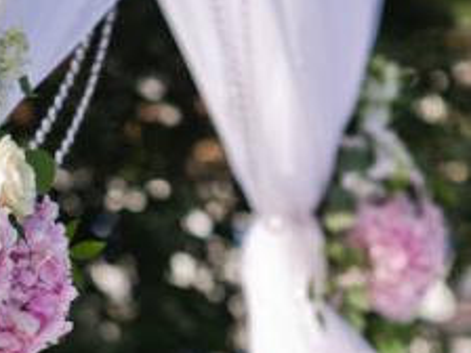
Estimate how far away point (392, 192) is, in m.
3.353
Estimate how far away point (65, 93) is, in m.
2.738
